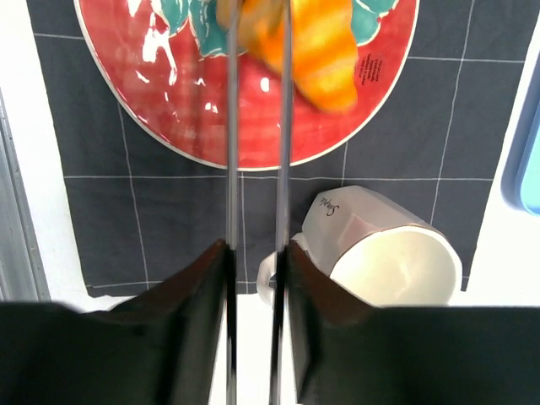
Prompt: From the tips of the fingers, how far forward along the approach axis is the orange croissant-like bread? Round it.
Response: ~11 cm

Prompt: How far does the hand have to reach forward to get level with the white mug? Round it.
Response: ~4 cm

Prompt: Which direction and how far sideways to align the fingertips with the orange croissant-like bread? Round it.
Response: right by 3 cm

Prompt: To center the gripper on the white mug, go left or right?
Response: right

